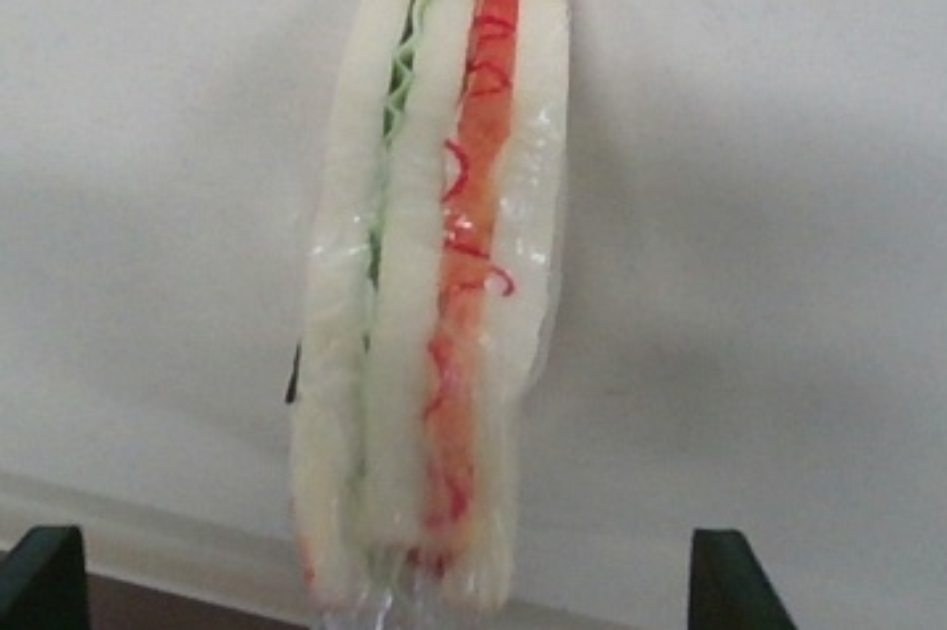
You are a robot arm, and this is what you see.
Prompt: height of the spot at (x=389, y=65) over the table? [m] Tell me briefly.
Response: Its height is 0.041 m.

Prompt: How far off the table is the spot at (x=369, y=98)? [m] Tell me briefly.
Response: Its height is 0.048 m.

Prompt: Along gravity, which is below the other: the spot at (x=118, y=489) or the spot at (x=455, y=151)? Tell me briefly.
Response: It's the spot at (x=118, y=489).

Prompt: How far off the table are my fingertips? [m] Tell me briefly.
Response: I'd estimate 0.117 m.

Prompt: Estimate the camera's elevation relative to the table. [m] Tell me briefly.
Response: The camera is at 0.256 m.

